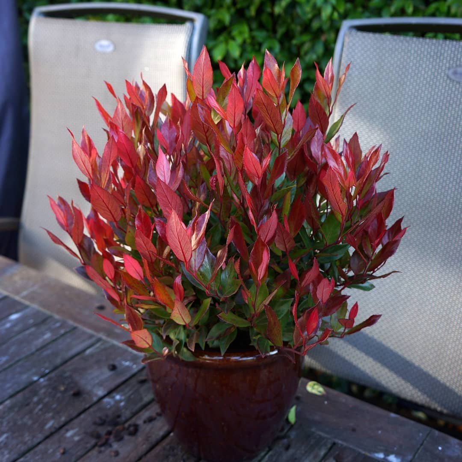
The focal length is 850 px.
Input: What's the range from the camera to the spot at pixel (375, 223)? A rough figure will do. Reply in plain English.
Output: 118 cm, roughly.
Input: What's the depth of the spot at pixel (395, 90) in this frame? A rough figure will do. Reply in plain English.
Output: Approximately 175 cm.
Input: Depth check: is the spot at pixel (386, 87) in front of the green leaf at (234, 319) from the camera's point of view? True or false?
Output: false
Input: Can you tell how far the pot rim at (230, 359) is from the camera? A rough figure will do. Reply in plain English.
Output: Looks like 122 cm.
Input: What depth would a depth sensor at the camera report for the red leaf at (178, 238)? A rough figure will do. Reply in plain English.
Output: About 108 cm from the camera.
Input: Determine the additional camera distance of the chair at (74, 104) over the leaf cluster at (231, 213). A rough figure will do. Reply in plain English.
Output: The chair at (74, 104) is farther by 106 cm.
Input: What depth does the camera see the spot at pixel (363, 10) at? A rough figure will do. Reply in plain English.
Output: Looks like 283 cm.
